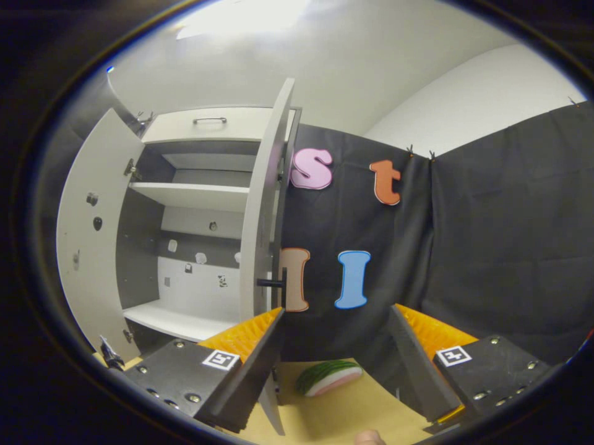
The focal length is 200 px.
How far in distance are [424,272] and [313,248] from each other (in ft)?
1.961

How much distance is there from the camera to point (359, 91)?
1.551 meters

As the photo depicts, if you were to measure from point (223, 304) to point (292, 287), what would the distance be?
298 mm

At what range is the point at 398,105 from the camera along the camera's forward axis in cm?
160.8

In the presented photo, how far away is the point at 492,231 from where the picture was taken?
516 millimetres

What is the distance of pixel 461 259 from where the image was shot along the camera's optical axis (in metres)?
0.656

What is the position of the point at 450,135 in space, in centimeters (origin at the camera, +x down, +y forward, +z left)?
(-68.9, 91.3, -98.1)

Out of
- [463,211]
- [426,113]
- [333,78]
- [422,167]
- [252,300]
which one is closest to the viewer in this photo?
[252,300]

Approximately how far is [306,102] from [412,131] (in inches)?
48.38

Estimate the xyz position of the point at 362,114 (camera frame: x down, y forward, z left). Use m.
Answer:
(-1.466, 1.937, -0.700)

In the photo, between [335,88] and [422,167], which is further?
[335,88]

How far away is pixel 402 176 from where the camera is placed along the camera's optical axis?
929 mm

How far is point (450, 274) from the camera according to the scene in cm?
69.7

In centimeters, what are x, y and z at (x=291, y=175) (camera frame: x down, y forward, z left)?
(-22.8, 82.8, 3.0)

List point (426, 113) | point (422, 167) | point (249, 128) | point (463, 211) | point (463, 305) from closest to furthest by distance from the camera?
point (249, 128) < point (463, 305) < point (463, 211) < point (422, 167) < point (426, 113)

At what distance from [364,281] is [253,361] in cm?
85.9

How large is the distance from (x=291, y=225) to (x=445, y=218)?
0.762 metres

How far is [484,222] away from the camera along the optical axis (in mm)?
563

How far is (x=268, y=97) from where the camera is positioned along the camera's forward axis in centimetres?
181.9

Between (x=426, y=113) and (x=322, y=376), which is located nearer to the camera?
(x=322, y=376)

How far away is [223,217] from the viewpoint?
0.729 metres

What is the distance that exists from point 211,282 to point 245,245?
58.0 cm

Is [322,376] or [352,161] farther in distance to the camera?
[352,161]
